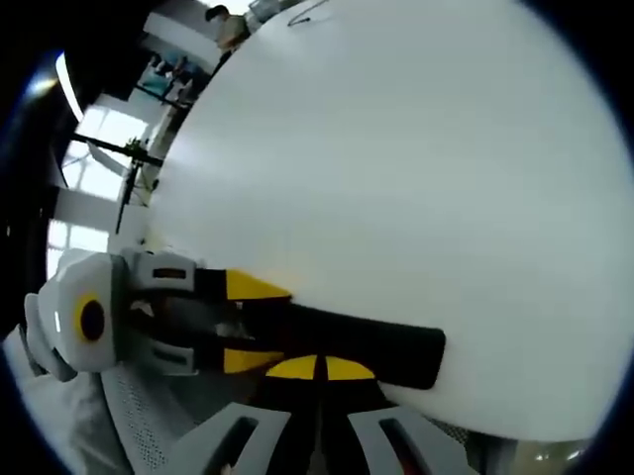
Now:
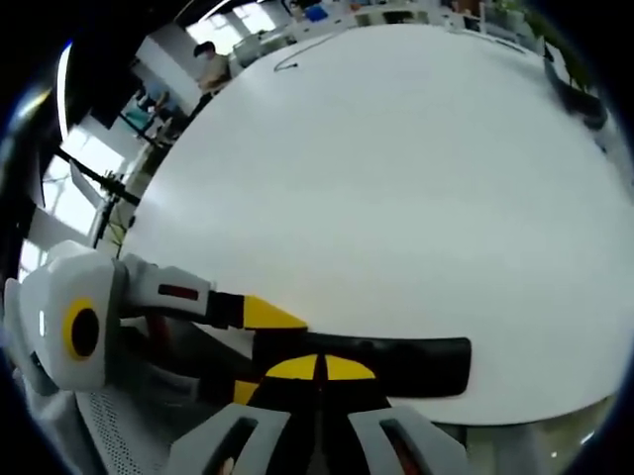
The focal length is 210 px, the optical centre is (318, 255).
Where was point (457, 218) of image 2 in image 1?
[464, 193]
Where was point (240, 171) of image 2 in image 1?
[250, 132]
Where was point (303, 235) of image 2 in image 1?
[301, 198]
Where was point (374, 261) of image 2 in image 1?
[366, 231]
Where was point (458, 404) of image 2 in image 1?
[427, 397]
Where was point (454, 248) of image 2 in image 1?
[454, 228]
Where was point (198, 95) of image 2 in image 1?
[218, 54]
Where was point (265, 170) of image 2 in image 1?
[273, 130]
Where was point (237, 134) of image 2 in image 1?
[250, 93]
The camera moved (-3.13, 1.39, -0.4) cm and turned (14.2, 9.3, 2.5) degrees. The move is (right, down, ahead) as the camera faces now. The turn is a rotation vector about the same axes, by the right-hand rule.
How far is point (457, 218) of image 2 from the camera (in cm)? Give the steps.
Match in image 1: (464, 193)
Lens distortion: too large to triangulate
Depth ≈ 13.4 cm
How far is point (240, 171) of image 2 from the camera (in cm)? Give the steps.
Match in image 1: (250, 132)
Lens distortion: too large to triangulate
Depth ≈ 26.2 cm
